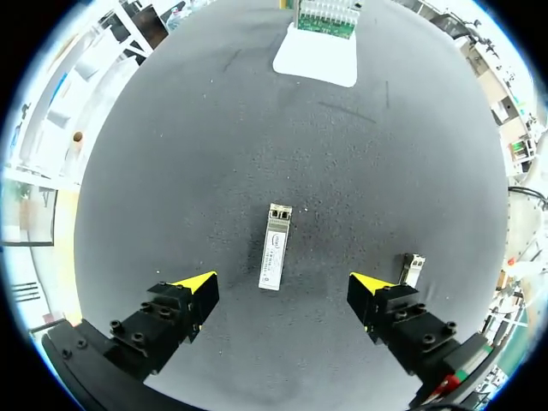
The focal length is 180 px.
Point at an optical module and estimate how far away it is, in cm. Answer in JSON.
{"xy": [274, 246], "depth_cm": 11.4}
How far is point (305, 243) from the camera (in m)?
0.123
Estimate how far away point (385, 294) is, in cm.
6.4
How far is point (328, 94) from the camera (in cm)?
13.2
